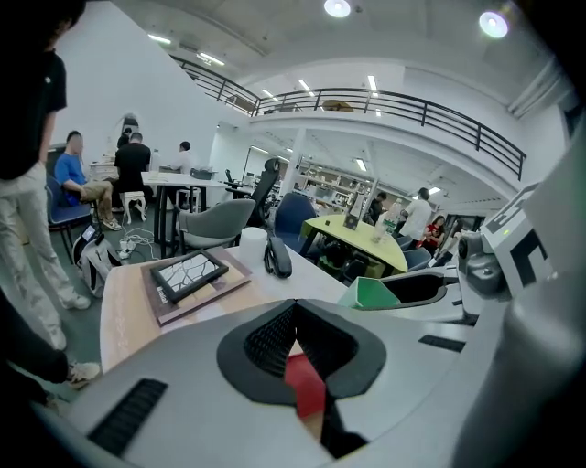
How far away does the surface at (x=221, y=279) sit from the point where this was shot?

Approximately 28.7 cm

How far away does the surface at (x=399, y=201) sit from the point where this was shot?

Approximately 75.3 cm

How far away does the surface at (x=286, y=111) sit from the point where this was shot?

Approximately 340.4 cm

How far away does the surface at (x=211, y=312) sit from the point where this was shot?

Approximately 23.4 cm

